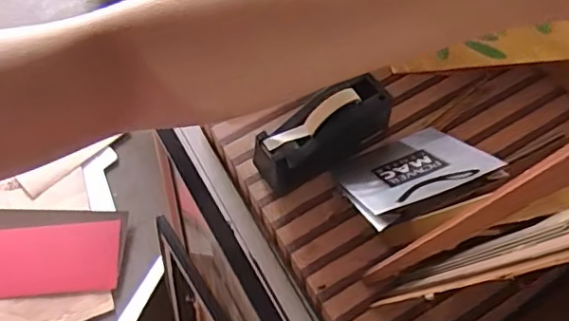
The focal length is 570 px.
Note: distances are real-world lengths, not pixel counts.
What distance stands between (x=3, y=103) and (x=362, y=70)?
0.177 metres

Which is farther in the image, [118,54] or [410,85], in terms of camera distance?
[410,85]

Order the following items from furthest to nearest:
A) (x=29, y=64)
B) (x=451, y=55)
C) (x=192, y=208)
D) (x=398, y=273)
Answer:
1. (x=192, y=208)
2. (x=451, y=55)
3. (x=398, y=273)
4. (x=29, y=64)

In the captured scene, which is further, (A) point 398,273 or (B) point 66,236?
(B) point 66,236

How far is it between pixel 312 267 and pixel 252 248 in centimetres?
13.9

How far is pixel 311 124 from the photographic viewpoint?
78.8 cm

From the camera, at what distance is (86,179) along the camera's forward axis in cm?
174.5

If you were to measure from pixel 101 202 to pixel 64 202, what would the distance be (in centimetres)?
11.3

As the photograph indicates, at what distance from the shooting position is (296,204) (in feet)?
2.704

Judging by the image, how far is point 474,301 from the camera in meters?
0.747

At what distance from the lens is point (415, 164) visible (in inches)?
30.19

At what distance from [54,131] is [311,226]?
554 millimetres

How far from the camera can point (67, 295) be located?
1538mm

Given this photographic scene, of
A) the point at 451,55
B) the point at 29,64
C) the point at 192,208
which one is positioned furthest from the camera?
the point at 192,208

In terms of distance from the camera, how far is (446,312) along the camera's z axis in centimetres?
74.4

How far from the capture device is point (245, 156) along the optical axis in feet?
2.870

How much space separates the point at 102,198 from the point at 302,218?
1.053 m

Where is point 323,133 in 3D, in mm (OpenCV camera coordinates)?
(55, -38, 795)

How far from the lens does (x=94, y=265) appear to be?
5.534ft

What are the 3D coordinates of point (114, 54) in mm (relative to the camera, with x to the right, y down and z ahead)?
(-87, -54, 290)

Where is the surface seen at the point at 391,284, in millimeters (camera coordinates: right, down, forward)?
(140, 162, 742)

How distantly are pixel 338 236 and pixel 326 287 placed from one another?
75 millimetres

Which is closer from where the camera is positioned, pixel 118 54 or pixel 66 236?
pixel 118 54
